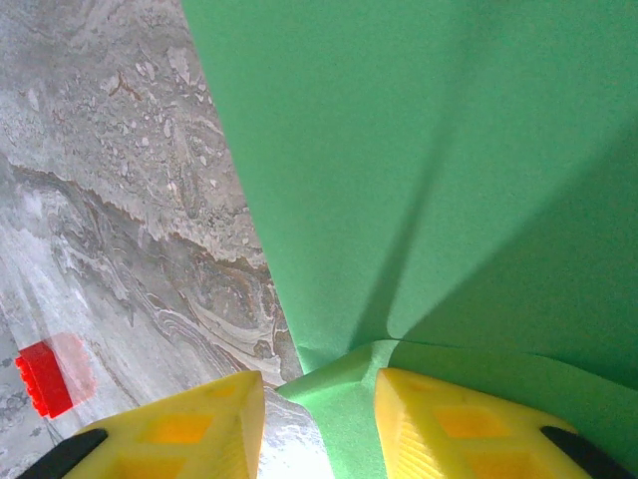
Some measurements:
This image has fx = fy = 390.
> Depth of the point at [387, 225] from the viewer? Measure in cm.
around 7.7cm
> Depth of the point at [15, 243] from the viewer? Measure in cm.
around 30.6cm
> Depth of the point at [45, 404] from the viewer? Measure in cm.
around 34.6cm
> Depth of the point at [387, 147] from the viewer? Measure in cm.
around 7.2cm
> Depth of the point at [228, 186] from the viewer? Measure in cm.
around 10.7cm
